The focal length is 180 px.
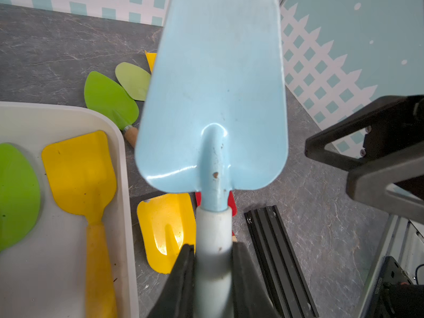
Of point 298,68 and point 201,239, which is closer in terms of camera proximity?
point 201,239

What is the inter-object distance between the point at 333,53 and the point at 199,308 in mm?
734

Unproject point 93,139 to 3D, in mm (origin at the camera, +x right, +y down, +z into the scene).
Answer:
(-145, -22, 219)

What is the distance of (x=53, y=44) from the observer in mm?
303

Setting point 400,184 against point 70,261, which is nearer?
point 400,184

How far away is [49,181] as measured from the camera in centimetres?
20.8

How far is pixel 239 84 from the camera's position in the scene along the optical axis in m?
0.078

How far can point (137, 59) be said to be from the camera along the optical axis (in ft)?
1.221

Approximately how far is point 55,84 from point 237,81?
32.7cm

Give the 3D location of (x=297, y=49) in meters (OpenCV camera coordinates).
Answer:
(0.311, -0.374, 0.643)

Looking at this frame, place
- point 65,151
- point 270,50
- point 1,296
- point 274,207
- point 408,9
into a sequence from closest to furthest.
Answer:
1. point 270,50
2. point 1,296
3. point 65,151
4. point 274,207
5. point 408,9

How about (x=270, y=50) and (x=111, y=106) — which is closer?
(x=270, y=50)

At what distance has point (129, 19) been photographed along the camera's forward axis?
44.8cm

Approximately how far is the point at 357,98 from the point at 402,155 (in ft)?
1.970

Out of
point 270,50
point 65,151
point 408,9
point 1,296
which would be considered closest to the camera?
point 270,50

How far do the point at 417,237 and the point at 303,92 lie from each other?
0.511 m

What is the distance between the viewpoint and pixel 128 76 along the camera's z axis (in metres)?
0.332

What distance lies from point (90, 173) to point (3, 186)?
7.4cm

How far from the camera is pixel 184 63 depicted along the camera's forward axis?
0.249 ft

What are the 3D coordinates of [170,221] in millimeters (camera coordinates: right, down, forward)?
(-54, 75, 235)

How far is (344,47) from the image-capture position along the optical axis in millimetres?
543

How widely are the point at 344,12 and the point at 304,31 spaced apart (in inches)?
4.49

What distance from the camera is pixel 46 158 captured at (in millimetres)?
207
